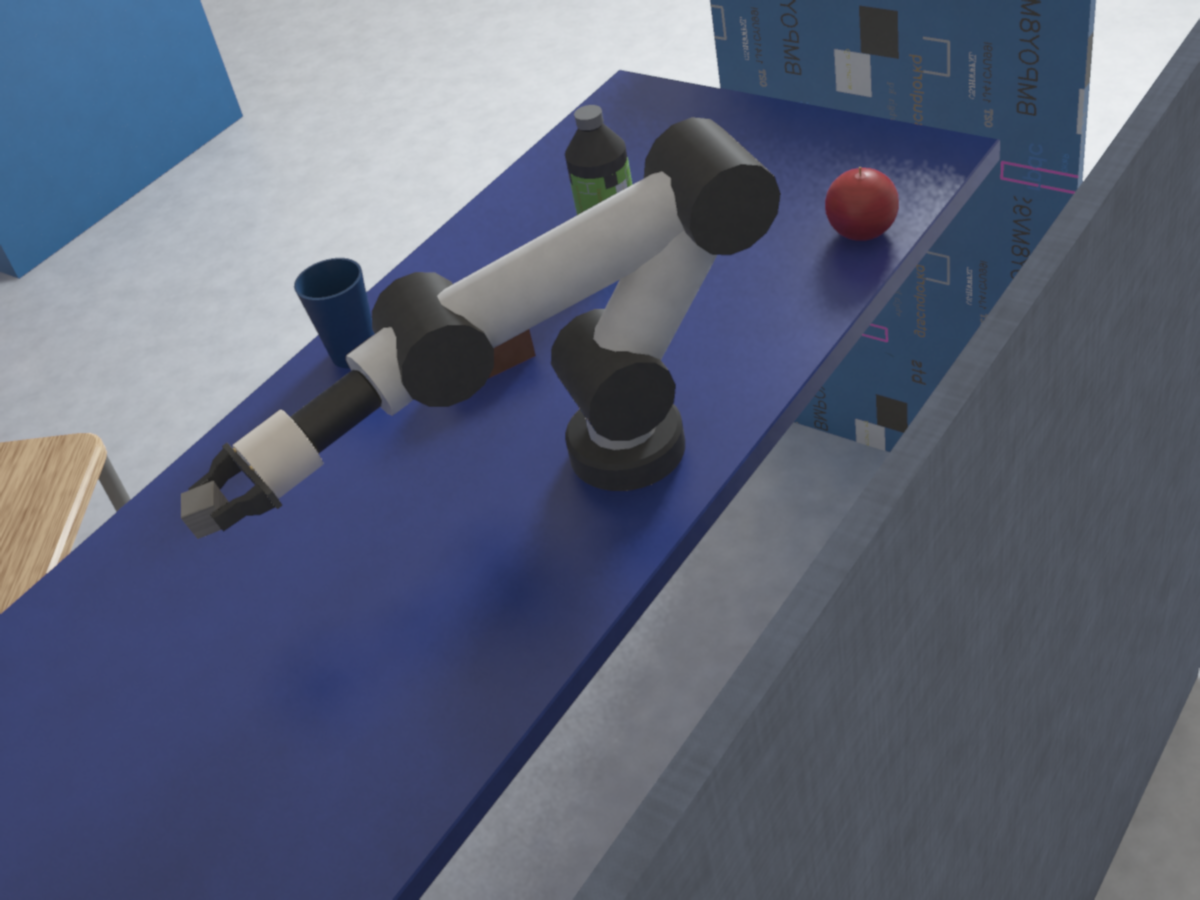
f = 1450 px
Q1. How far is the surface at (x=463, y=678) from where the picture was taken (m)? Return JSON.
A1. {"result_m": 1.21}

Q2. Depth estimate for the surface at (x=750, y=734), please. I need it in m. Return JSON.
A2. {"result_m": 0.70}

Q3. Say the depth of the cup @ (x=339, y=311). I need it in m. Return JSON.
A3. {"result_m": 1.49}

